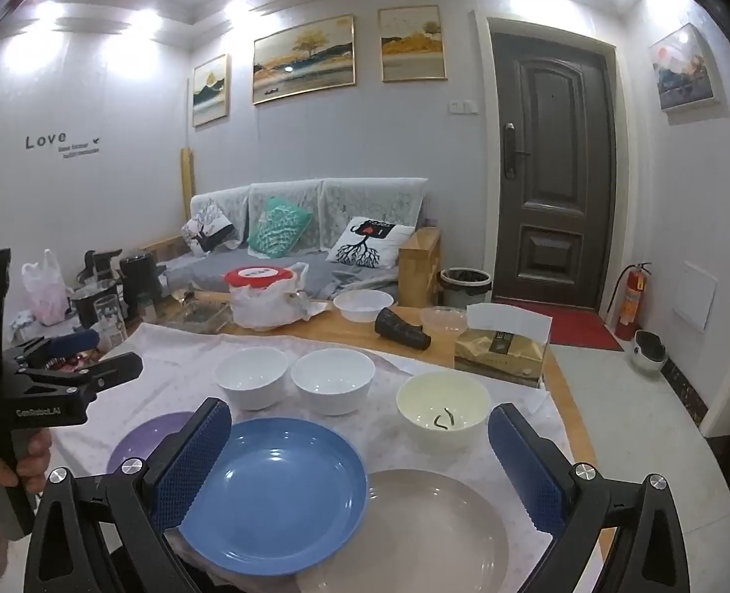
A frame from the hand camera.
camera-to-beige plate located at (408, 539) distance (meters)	0.2
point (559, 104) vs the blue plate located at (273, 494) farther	point (559, 104)
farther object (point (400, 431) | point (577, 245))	point (577, 245)
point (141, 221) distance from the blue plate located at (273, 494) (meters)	2.3
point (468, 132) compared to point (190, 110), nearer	point (468, 132)
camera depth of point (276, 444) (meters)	0.3
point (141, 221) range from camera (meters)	1.8
